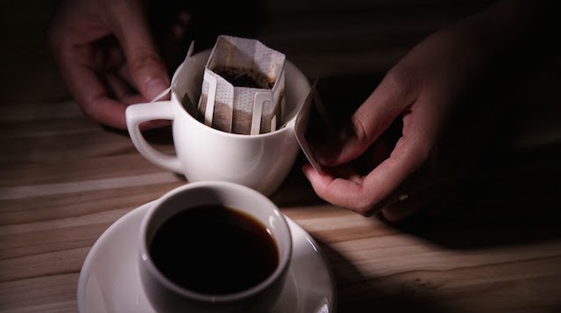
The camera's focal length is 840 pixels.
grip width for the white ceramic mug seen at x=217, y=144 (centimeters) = 8
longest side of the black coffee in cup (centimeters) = 7
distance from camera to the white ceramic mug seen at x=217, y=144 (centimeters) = 51
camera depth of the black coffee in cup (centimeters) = 48
